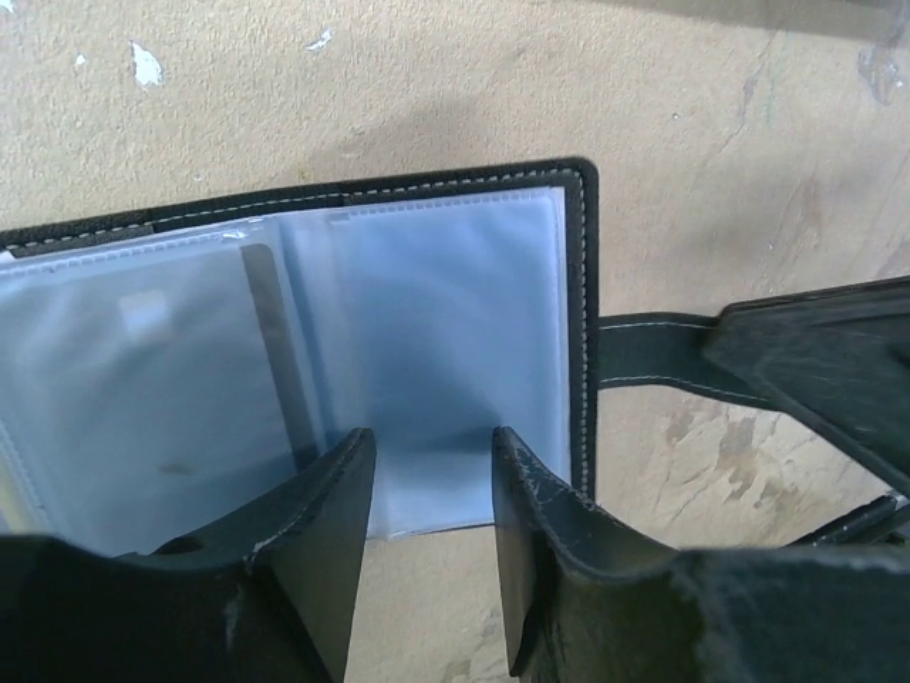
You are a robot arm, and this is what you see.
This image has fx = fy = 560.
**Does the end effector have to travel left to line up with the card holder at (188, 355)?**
yep

